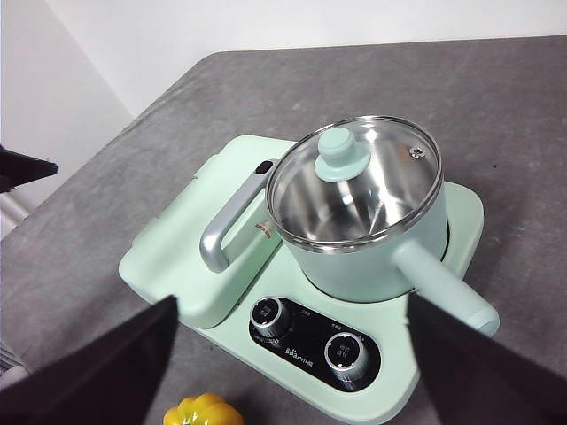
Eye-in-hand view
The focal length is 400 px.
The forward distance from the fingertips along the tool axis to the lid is 20.9 cm.
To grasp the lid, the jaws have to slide right.
